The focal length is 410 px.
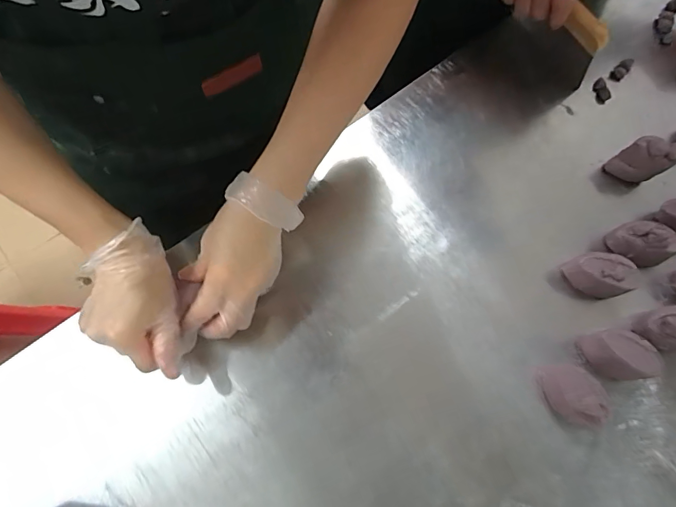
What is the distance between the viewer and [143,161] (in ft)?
1.546

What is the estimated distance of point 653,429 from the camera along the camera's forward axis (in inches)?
16.25

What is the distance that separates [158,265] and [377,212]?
23.8cm

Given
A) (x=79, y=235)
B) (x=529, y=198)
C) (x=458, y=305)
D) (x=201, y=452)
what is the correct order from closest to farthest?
1. (x=79, y=235)
2. (x=201, y=452)
3. (x=458, y=305)
4. (x=529, y=198)

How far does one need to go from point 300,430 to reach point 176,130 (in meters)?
0.331

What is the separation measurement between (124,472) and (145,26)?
39.0cm

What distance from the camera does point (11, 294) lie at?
119.2cm

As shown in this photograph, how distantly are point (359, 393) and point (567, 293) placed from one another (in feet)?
0.900

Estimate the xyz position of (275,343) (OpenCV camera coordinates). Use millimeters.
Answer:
(-65, 94, 427)

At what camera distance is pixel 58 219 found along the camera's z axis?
34.2cm

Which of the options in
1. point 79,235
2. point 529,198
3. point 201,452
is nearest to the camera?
point 79,235

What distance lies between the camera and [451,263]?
45.5 centimetres

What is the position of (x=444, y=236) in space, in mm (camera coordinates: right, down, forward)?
(123, -19, 463)

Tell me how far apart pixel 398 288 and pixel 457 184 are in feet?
0.502

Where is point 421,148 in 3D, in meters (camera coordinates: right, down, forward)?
(0.102, -0.128, 0.490)

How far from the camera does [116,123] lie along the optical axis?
411 millimetres

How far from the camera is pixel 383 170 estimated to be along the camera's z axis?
0.489 meters

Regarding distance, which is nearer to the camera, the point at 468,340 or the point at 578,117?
the point at 468,340

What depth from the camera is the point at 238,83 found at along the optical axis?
0.410m

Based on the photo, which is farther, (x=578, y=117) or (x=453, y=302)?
(x=578, y=117)

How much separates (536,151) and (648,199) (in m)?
0.145

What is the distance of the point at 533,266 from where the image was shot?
49.5 cm

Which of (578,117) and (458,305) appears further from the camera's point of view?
(578,117)
